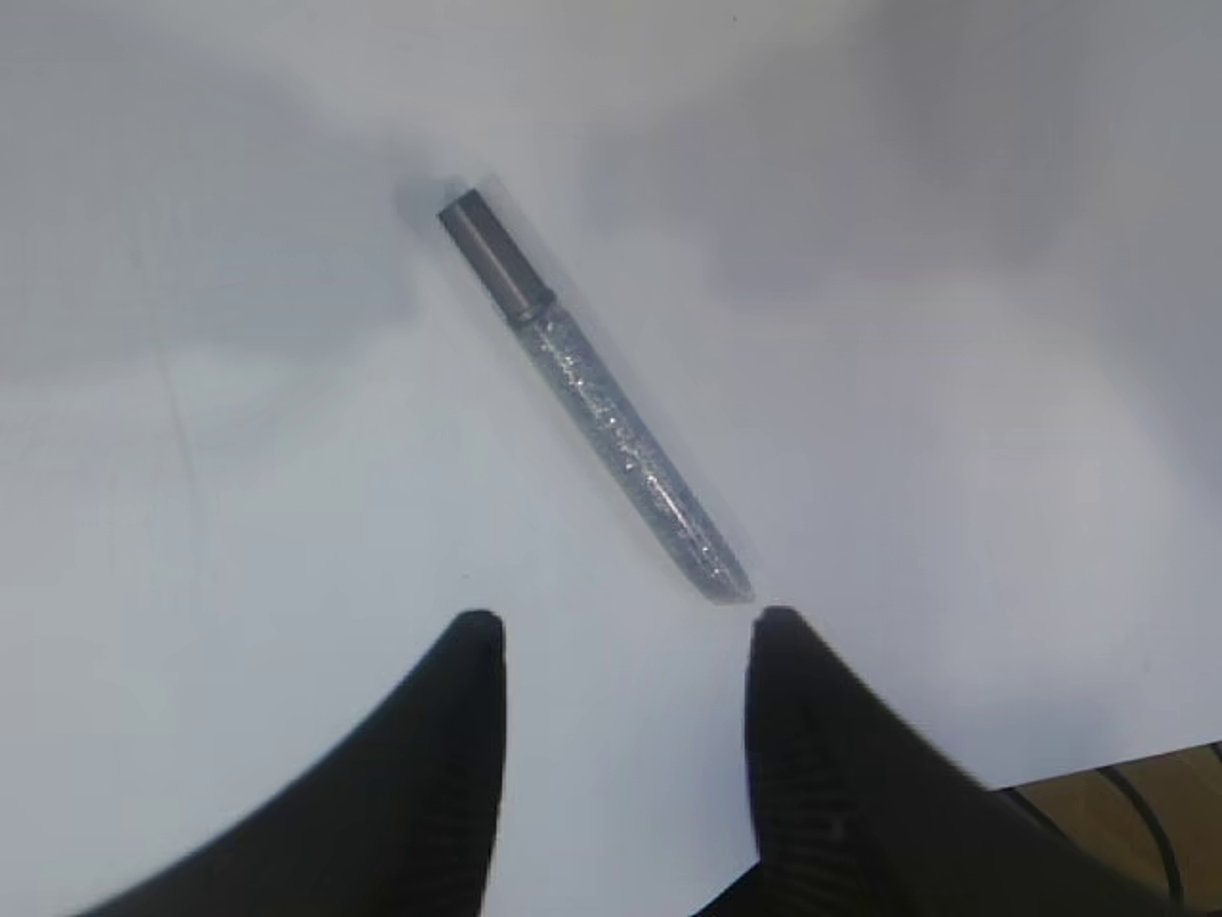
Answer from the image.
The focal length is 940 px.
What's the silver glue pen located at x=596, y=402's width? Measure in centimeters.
Approximately 1.5 centimeters.
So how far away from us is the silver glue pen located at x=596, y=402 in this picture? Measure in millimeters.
Approximately 236 millimeters.
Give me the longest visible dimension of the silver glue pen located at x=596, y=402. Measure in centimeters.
12.7 centimeters or so.
